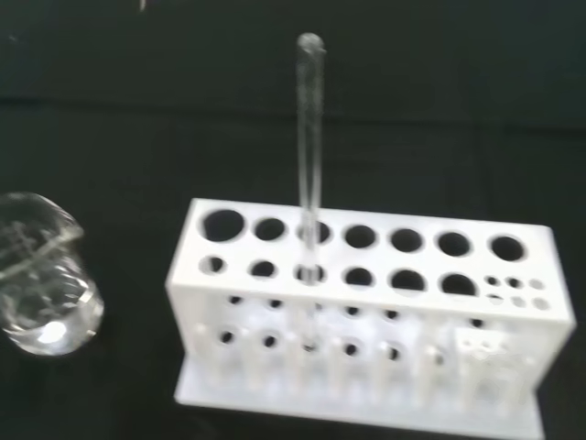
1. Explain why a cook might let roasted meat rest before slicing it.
Resting helps the meat hold on to its juices, so it stays moist when cut.
2. Judging by depth only, is the white test tube rack at (367, 315) nearer to the viewer than the black cloth at (138, 101)? Reply YES or NO.
YES
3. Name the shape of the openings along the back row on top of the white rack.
Round
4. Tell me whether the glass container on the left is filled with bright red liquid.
No, the glass container is clear, with no red liquid in it.
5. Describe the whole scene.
A white rack with rows of holes stands on a dark surface, with a thin clear glass piece sticking up out of it. To the left is a clear glass beaker, partly cut off by the edge of the photo. The picture is slightly blurry.
